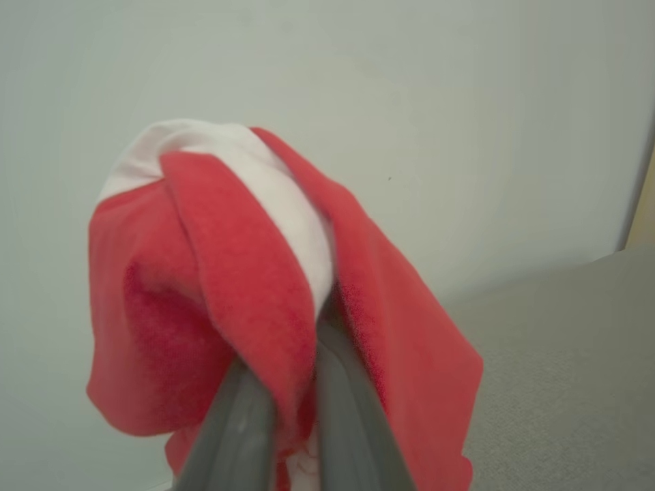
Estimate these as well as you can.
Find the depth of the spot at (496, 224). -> ~624 millimetres
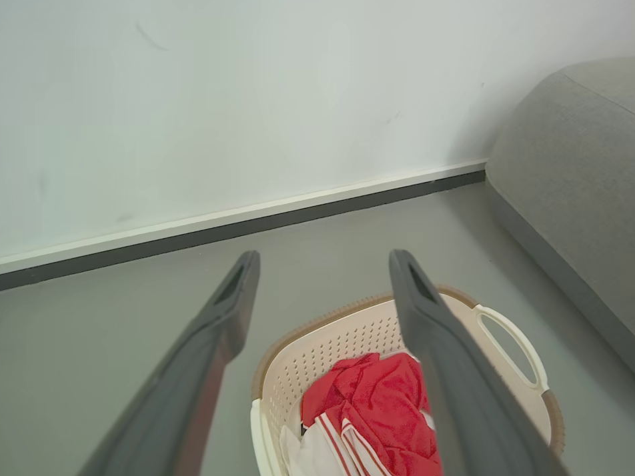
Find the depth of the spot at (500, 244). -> ~656 millimetres
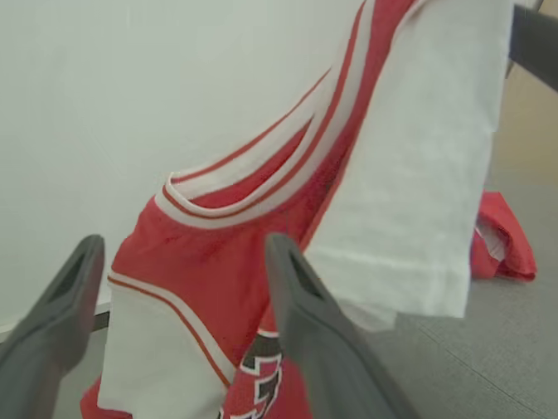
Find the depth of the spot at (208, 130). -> ~722 millimetres
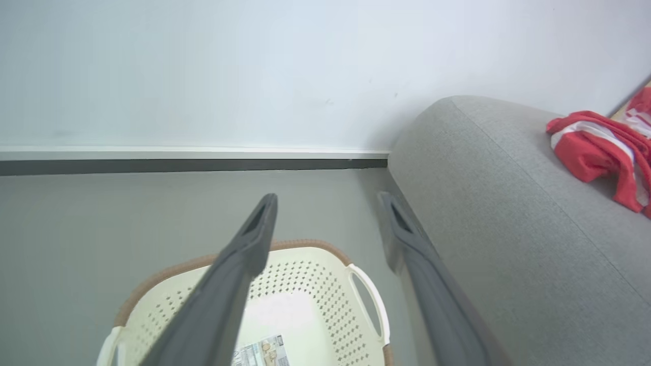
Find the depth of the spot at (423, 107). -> ~670 millimetres
